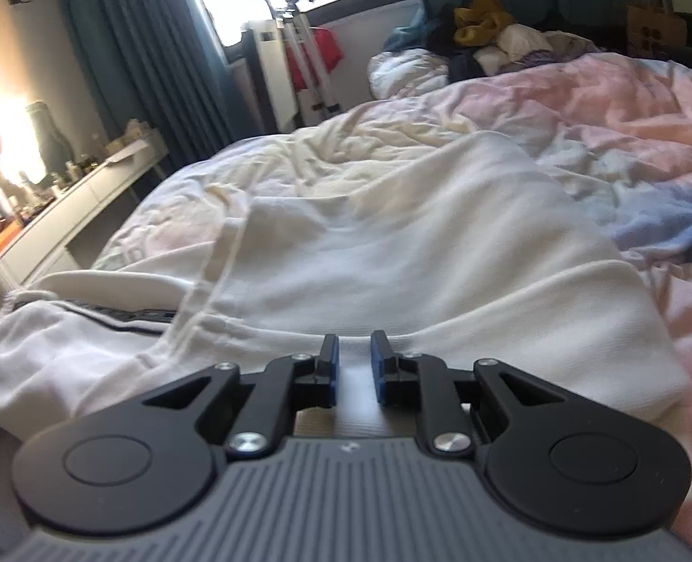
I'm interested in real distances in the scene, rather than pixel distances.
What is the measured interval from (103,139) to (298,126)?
136.6cm

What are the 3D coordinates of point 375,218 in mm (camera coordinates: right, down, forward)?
(19, -41, 223)

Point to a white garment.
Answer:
(392,260)

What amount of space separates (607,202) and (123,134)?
7.285ft

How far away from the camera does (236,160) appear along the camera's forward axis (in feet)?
1.69

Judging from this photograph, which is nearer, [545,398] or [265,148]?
[545,398]

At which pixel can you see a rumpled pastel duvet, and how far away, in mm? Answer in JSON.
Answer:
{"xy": [627, 109], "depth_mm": 295}

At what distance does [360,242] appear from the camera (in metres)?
0.21

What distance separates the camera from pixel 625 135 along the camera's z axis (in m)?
0.28

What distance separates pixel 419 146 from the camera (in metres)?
0.39

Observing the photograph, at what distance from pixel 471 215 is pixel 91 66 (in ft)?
7.53

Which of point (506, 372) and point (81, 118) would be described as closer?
point (506, 372)

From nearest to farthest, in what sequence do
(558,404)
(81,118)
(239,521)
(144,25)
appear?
1. (239,521)
2. (558,404)
3. (144,25)
4. (81,118)

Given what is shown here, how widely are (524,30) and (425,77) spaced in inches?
14.58

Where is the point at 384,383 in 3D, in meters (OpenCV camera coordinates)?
(0.011, 0.030, 0.097)

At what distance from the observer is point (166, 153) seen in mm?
1614

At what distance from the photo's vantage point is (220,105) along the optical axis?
1.48 metres

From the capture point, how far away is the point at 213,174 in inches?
19.89

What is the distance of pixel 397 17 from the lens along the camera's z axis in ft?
3.94
